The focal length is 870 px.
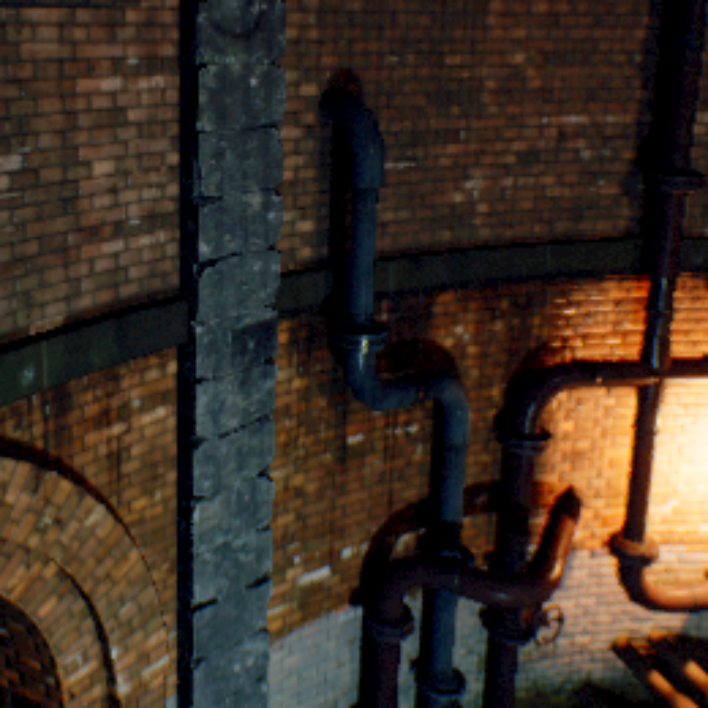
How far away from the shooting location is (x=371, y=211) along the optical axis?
220 inches

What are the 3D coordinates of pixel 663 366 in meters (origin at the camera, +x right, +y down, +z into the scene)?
(2.28, 0.02, 7.33)

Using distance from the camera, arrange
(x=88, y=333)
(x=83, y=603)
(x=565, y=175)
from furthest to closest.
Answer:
(x=565, y=175)
(x=83, y=603)
(x=88, y=333)

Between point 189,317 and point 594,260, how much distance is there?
11.4 ft

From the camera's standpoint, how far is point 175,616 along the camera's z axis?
6.03 m

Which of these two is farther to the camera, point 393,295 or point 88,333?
point 393,295

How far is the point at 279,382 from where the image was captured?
6122 millimetres

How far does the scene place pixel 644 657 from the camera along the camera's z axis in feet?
28.2

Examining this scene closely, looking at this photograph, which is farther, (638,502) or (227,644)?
(638,502)

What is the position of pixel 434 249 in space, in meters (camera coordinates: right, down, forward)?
(0.56, -0.80, 6.62)

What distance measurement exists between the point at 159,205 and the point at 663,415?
490 cm

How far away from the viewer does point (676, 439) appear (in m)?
8.13

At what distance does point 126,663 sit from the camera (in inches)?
220

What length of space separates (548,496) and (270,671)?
8.84ft

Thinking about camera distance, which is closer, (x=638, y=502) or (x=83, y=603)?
(x=83, y=603)

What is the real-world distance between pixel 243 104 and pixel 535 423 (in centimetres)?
353

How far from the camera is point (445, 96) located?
6232mm

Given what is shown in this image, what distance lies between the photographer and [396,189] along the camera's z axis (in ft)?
20.5

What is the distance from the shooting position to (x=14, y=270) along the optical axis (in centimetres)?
424

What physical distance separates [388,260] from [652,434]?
264 cm

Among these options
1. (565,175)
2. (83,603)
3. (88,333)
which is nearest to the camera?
(88,333)

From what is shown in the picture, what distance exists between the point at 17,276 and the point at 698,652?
23.5 ft

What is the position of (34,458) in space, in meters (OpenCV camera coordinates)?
(-1.75, 0.57, 4.69)
